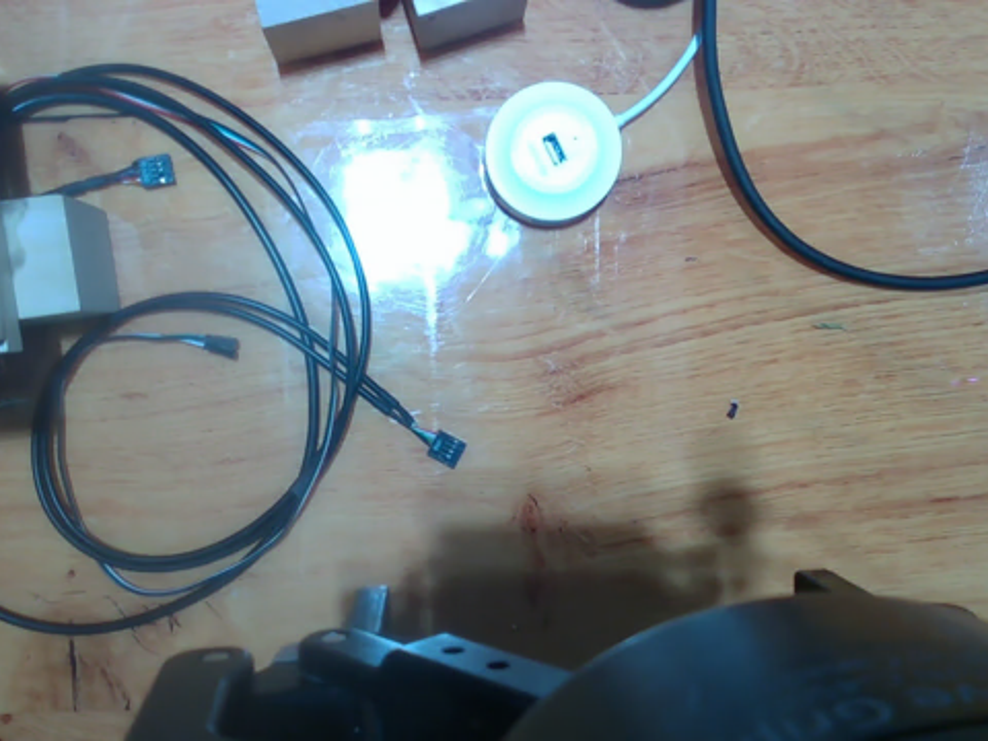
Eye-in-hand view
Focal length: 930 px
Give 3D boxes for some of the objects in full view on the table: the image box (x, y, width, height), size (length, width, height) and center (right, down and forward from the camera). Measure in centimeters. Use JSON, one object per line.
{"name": "wooden block", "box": [2, 196, 117, 125], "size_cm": [4.9, 3.0, 5.1], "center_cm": [-18.1, -4.5, 38.8]}

